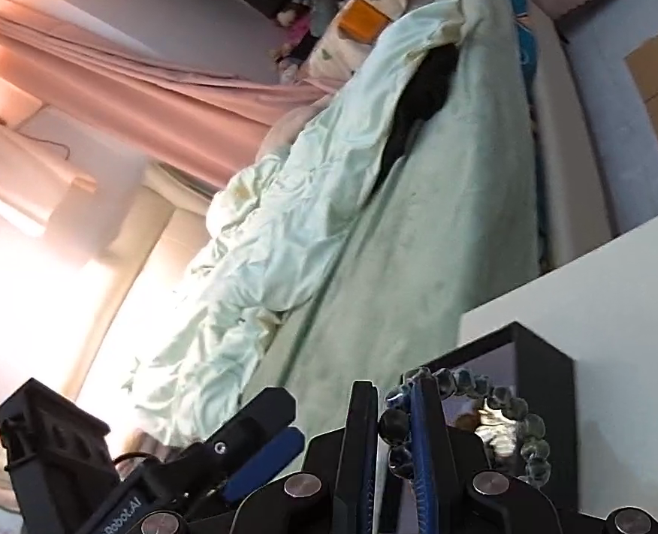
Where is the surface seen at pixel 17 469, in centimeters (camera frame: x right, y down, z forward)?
(-14.5, 8.9, 16.1)

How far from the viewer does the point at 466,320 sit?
0.36 m

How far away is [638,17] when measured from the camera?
965 millimetres

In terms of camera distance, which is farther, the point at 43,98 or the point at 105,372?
the point at 43,98

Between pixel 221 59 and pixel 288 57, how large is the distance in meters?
0.35

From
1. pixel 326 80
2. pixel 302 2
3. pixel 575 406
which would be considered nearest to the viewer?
pixel 575 406

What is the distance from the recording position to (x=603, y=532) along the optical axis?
56 mm

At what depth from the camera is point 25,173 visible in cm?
193.3

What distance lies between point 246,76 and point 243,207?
3.042 feet

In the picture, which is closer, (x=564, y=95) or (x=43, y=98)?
(x=564, y=95)

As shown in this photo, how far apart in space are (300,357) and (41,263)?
1926 mm

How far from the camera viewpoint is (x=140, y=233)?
2308mm

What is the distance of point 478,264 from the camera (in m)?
0.43

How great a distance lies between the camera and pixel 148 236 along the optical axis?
2.32 metres

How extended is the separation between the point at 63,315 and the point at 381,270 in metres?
1.95

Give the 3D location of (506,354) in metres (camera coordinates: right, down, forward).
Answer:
(0.100, 0.050, 0.246)

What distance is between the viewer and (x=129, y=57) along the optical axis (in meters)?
1.87
